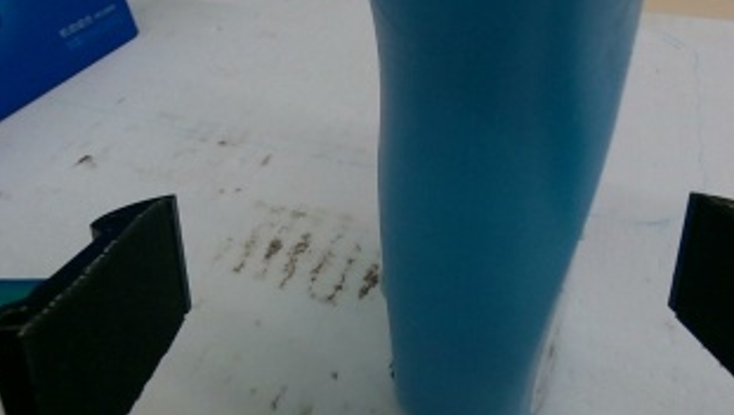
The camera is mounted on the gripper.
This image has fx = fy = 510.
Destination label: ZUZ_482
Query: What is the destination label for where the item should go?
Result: ZUZ_482
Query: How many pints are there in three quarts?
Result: There are six pints in three quarts.
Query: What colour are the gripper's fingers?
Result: The gripper's fingers are black.
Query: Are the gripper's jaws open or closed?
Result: They are open.
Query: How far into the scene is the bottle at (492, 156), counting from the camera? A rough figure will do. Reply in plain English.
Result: Depth: 8 cm.
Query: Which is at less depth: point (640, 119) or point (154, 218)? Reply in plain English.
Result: Looks like point (154, 218).
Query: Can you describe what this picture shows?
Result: A tall, smooth blue object stands between two dark gripper fingers on a scuffed white surface, with part of a blue box in the top left corner.
